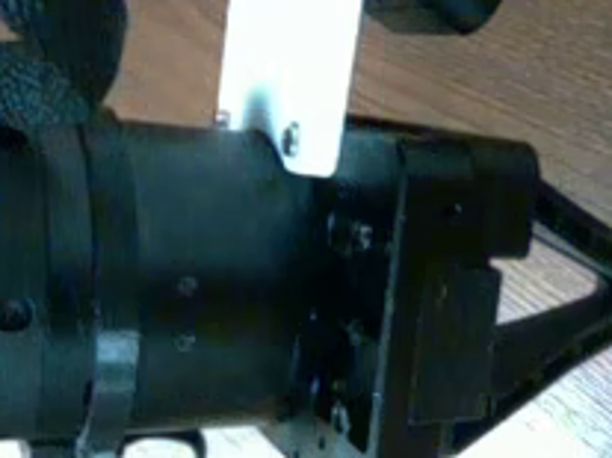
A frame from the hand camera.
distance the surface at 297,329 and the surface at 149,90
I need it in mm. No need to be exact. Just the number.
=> 329
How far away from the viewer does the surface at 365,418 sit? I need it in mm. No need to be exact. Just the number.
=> 159
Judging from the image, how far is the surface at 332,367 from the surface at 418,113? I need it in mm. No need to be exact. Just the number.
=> 166
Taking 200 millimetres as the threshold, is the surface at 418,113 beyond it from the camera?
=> yep
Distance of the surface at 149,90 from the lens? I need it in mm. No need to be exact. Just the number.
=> 484
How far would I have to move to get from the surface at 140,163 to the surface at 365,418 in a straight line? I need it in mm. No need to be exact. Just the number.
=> 57
